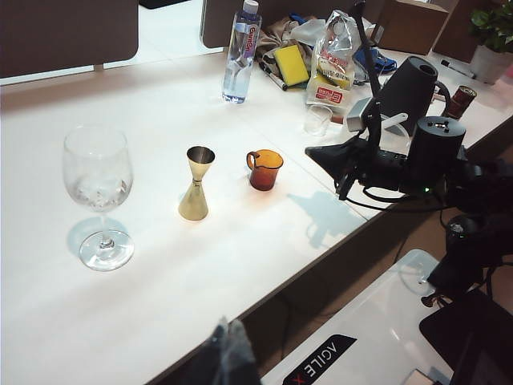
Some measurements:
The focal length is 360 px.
- Hey, which is nearer the camera, the jigger at pixel (193, 208) or the yellow sponge at pixel (289, 60)?
- The jigger
- Could you estimate how far the amber cup at pixel (264, 162) is from the camera?
- 0.694 m
- I'm about to grab the yellow sponge at pixel (289, 60). How wide is it?
- 0.070 m
- Please, the length of the amber cup at pixel (264, 162)?
- 0.080 m
